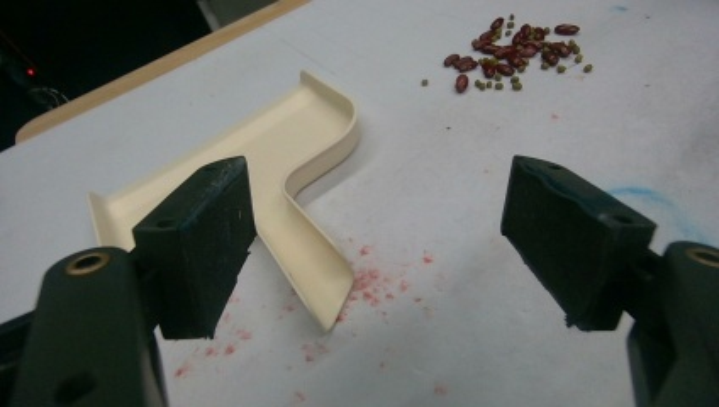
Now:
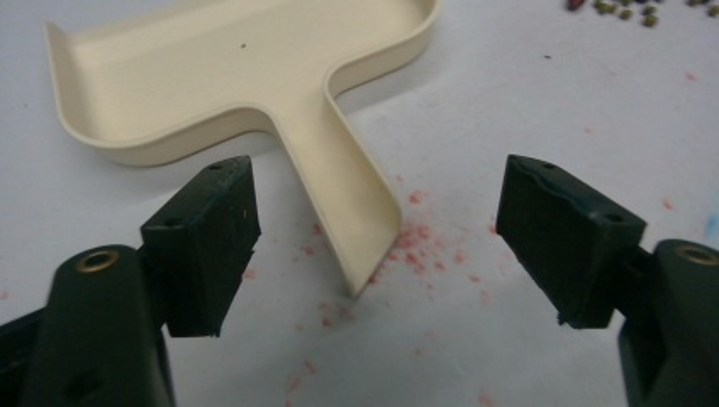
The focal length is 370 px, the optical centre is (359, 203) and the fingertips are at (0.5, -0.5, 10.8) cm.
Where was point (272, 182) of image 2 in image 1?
[255, 264]
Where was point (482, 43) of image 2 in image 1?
[399, 130]
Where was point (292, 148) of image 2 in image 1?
[266, 236]
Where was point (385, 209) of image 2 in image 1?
[342, 264]
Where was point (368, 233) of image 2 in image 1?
[331, 284]
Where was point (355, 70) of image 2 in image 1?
[305, 172]
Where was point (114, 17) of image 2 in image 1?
[135, 178]
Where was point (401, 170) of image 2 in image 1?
[351, 234]
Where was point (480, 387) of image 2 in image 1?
[435, 381]
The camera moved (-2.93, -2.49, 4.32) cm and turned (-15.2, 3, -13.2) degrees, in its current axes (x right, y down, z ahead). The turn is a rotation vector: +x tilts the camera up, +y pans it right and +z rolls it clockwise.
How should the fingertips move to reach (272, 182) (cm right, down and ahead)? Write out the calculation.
Same point in image 1: (255, 264)
Lens distortion: small
With the camera's turn undone = (255, 264) rotated by (15.2, -3, 13.2) degrees = (234, 138)
Disparity in y = 138 - 182 = -44 px
Pixels from centre = 138 - 203 = -65 px
Depth = (focal length × move down - pixels from centre × move ahead) / disparity = (370 × (-2.49) - (-65) × 4.32) / (-44) = (-921.3 - (-280.8)) / (-44) = -640.5 / (-44) = 14.6 cm
Right of the camera = (x - centre x) × depth / focal length = (272 - 359) × 14.6 / 370 = -3.4 cm
Down from the camera = (y - centre y) × depth / focal length = (182 - 203) × 14.6 / 370 = -0.8 cm
From the fingertips = (right, down, depth) - fingertips = (-3.4, -0.8, 14.6) - (0.5, -0.5, 10.8) = (-3.9, -0.3, 3.8) cm
Between the fingers? no
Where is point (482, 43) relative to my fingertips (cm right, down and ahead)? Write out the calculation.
Same point in image 1: (399, 130)
Lens distortion: small
With the camera's turn undone = (399, 130) rotated by (15.2, -3, 13.2) degrees = (411, 32)
Disparity in x = 411 - 482 = -71 px
Pixels from centre = 411 - 359 = 52 px
Depth = (focal length × move right - pixels from centre × move ahead) / disparity = (370 × (-2.93) - 52 × 4.32) / (-71) = (-1084.1 - 224.64) / (-71) = -1308.74 / (-71) = 18.4 cm
Right of the camera = (x - centre x) × depth / focal length = (482 - 359) × 18.4 / 370 = 6.1 cm
Down from the camera = (y - centre y) × depth / focal length = (43 - 203) × 18.4 / 370 = -8.0 cm
From the fingertips = (right, down, depth) - fingertips = (6.1, -8.0, 18.4) - (0.5, -0.5, 10.8) = (5.6, -7.5, 7.6) cm
Between the fingers? no
